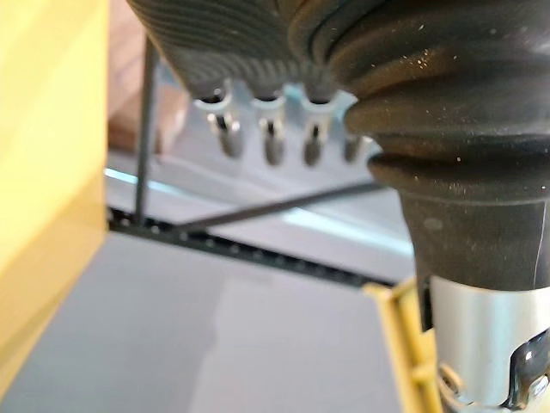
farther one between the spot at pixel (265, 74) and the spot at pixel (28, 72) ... spot at pixel (28, 72)
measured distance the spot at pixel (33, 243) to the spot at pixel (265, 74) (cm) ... 30.9
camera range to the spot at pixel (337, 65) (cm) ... 7.0
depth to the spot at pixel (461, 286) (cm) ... 7.2
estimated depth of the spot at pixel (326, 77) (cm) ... 9.1
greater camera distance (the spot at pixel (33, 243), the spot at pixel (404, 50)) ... spot at pixel (33, 243)
